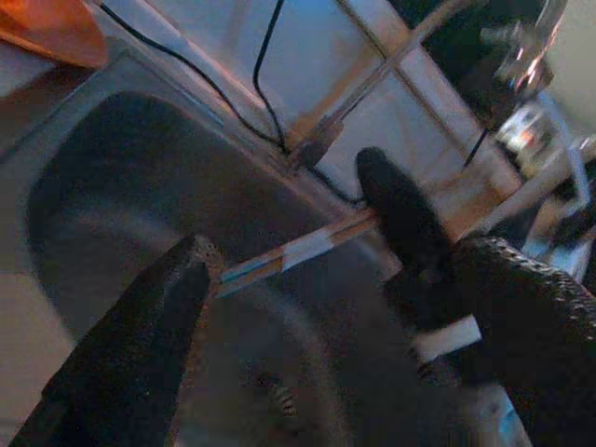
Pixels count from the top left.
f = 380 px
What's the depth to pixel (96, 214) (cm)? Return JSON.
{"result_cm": 40.3}

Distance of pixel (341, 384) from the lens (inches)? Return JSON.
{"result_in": 20.4}

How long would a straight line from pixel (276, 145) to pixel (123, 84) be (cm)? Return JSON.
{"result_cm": 22.0}

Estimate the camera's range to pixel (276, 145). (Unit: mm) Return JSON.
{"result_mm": 508}

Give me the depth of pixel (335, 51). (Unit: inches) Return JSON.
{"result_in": 19.0}

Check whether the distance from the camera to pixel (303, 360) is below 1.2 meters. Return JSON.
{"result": true}

